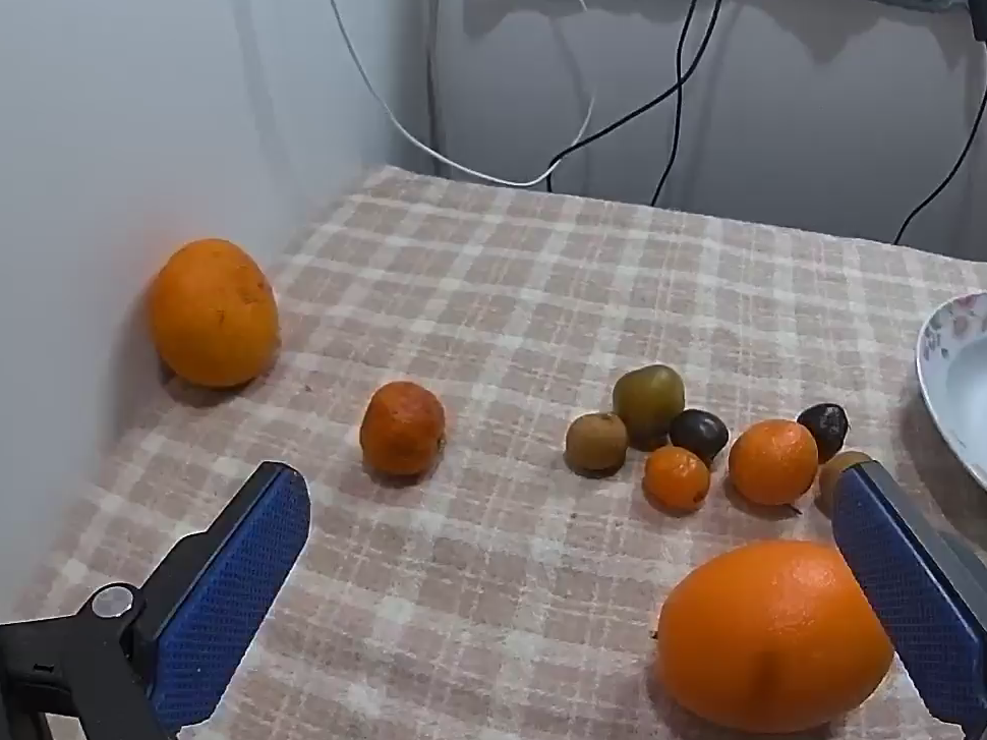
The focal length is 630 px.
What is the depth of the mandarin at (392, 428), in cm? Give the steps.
True span: about 3.5 cm
Opposite edges: (362, 419), (444, 445)
Span in the image = sqrt((444 - 362)^2 + (445 - 419)^2) = 86 px
Distance from the camera = focal length * true span / span in the image = 630 * 3.5 / 86 = 25.6 cm
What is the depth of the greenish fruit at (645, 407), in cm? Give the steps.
True span: about 3.1 cm
Opposite edges: (621, 420), (684, 388)
Span in the image = sqrt((684 - 621)^2 + (420 - 388)^2) = 71 px
Distance from the camera = focal length * true span / span in the image = 630 * 3.1 / 71 = 27.5 cm
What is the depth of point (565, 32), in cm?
52.6
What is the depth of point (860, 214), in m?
0.565
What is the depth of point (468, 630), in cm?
19.5
